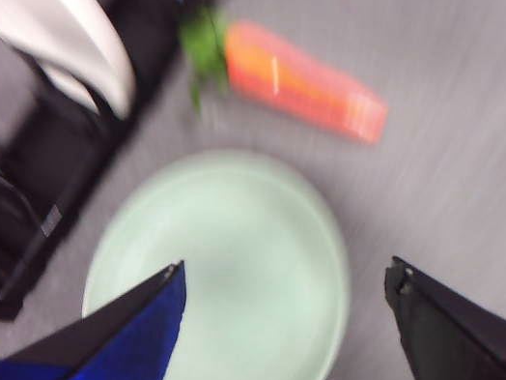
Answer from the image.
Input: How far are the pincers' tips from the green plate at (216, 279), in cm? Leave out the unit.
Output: 21.9
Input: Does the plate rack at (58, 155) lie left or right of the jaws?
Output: left
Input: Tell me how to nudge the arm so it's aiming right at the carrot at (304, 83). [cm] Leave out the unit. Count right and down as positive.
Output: 1.3, -2.6
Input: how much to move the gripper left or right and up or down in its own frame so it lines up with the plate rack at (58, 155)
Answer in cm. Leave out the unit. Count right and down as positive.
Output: -21.4, 4.7
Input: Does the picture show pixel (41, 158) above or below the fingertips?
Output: above
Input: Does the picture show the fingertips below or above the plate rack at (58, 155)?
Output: below
